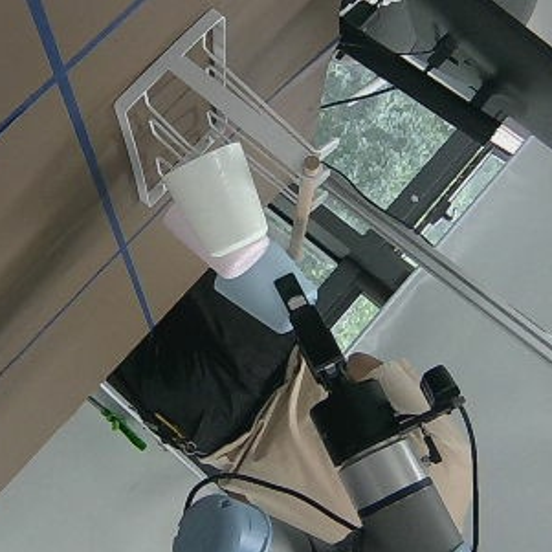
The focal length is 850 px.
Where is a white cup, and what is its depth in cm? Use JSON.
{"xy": [211, 189], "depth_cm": 71.3}
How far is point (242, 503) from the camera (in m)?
0.701
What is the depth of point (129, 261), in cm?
105.8
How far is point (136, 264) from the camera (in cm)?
108.4
